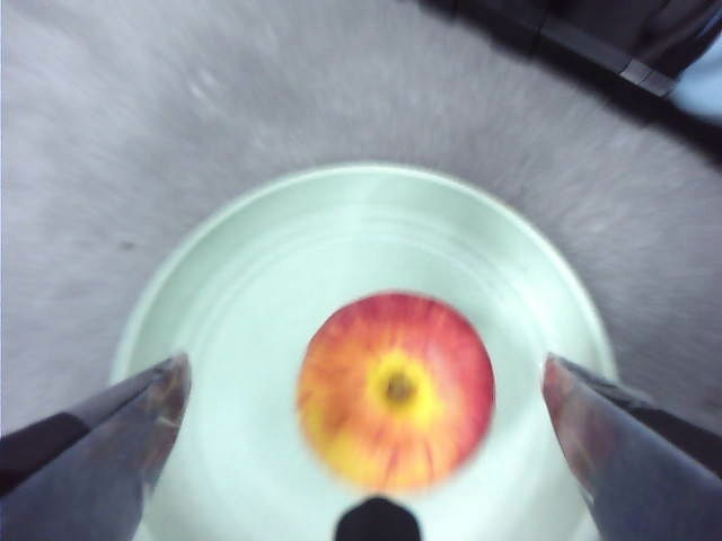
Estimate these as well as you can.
<question>Please give the horizontal and the vertical move that line up the jaws with the apple at column 395, row 389. Report lengths in cm.</question>
<answer>right: 1 cm / down: 2 cm</answer>
<question>Along the gripper's pointing direction, would the apple at column 395, row 389 lie beyond a 4 cm advance? Reply YES or NO.</question>
<answer>NO</answer>
